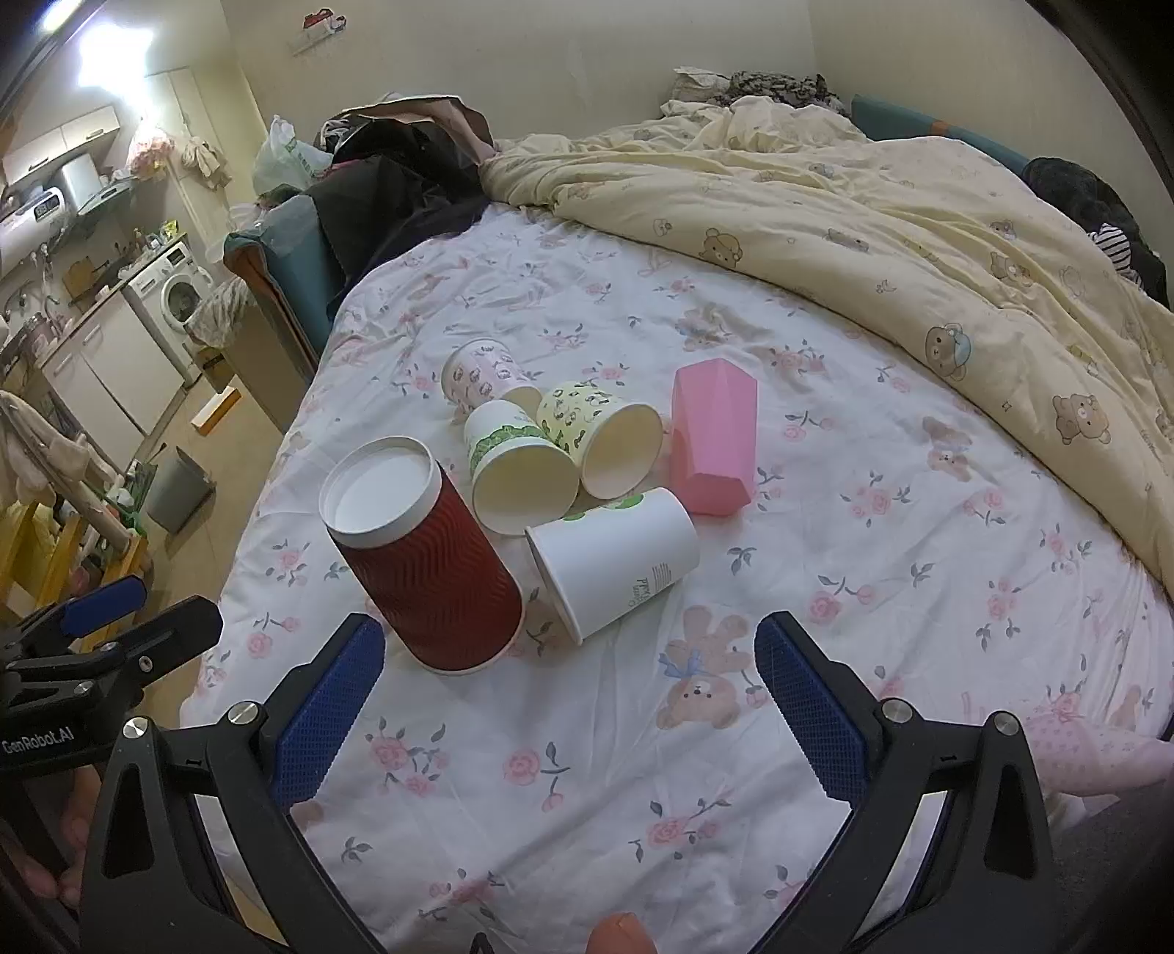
What is the real-world size of the yellow-patterned cup at (609,435) at its longest, in m?
0.084 m or so.

Depth of the floral bedsheet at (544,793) from the viewer, in m?
Its depth is about 0.196 m.

Could you tell me how far apart the floral bedsheet at (544,793) and the beige quilt at (919,240) really are, in m?
0.674 m or so.

Jaw opening for the yellow-patterned cup at (609,435), in m?
roughly 0.056 m

Guess how far the pink-patterned cup at (478,372) is from the lens. I need it in m.
That's 0.345 m.

Which sits in front relative to the camera, the red ribbed paper cup at (397,521) or the pink box?
I'd say the red ribbed paper cup.

Tell me which of the yellow-patterned cup at (609,435) and the beige quilt is more distant from the lens.
That's the beige quilt.

